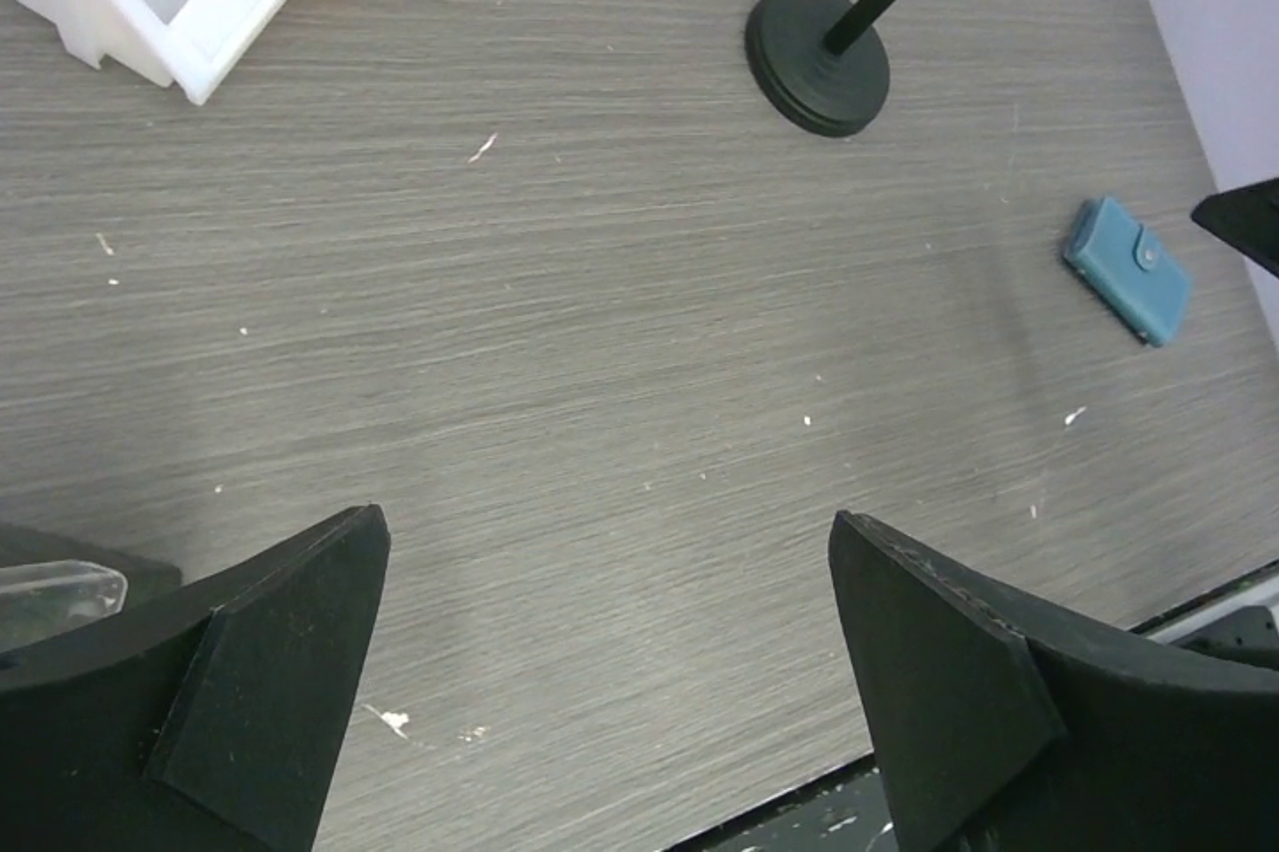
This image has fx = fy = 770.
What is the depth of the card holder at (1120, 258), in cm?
61.1
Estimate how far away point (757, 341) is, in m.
0.46
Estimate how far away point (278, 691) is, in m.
0.10
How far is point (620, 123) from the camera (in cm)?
45.2
